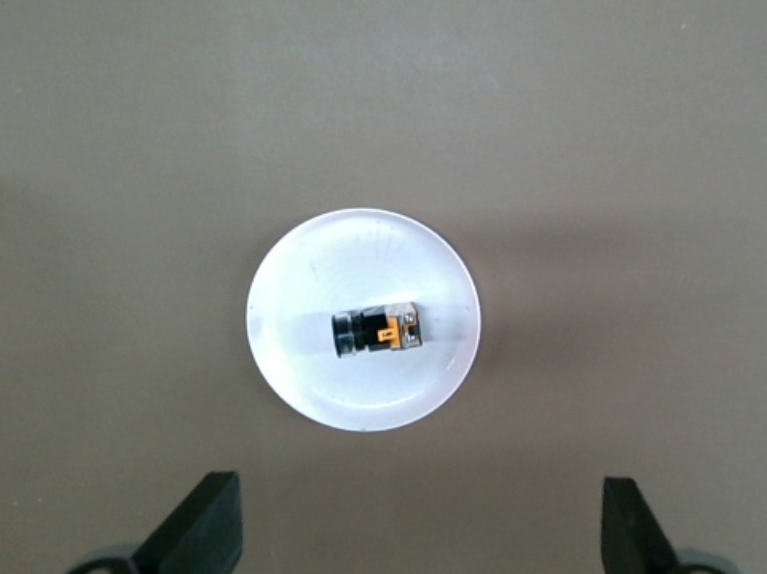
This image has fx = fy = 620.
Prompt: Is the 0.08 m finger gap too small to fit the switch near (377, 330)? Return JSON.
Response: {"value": false}

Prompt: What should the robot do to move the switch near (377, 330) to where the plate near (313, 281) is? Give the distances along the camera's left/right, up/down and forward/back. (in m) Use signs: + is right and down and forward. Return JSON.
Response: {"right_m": -0.055, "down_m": -0.037, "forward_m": 0.025}

